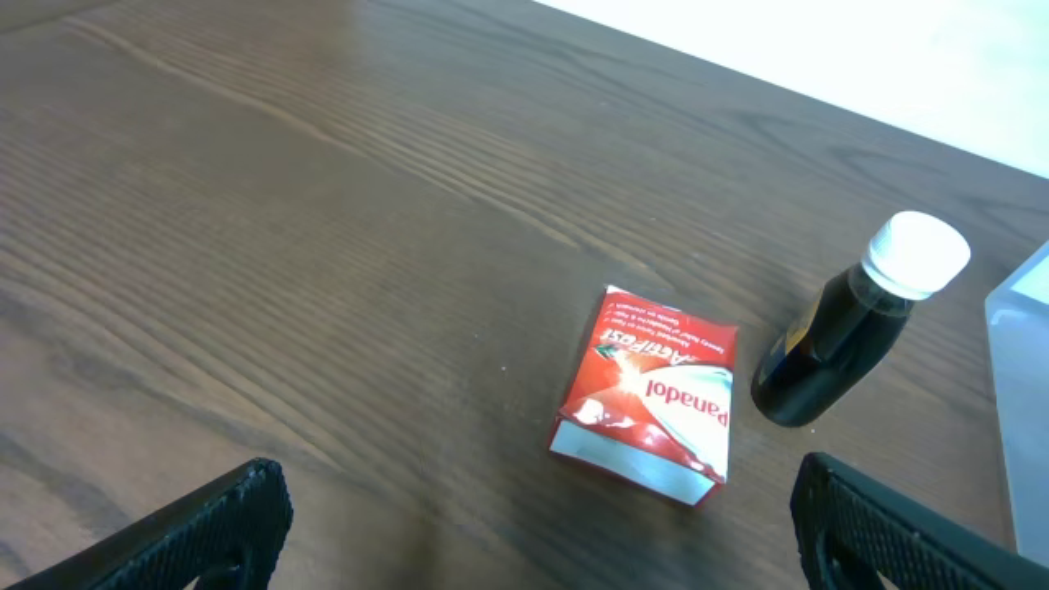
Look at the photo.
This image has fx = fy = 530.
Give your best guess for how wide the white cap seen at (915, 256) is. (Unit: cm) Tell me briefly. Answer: The white cap seen at (915, 256) measures 3.5 centimetres across.
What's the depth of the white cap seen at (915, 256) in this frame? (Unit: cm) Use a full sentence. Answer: Looking through the camera, the white cap seen at (915, 256) is about 19.7 centimetres away.
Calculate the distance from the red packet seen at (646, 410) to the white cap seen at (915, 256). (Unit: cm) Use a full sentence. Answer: The direct distance between the red packet seen at (646, 410) and the white cap seen at (915, 256) works out to 11.7 centimetres.
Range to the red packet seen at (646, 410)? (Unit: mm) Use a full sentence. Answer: The red packet seen at (646, 410) has a depth from the camera of 222 millimetres.
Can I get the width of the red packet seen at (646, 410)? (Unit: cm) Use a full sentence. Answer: The real-world width of the red packet seen at (646, 410) is close to 6.6 centimetres.
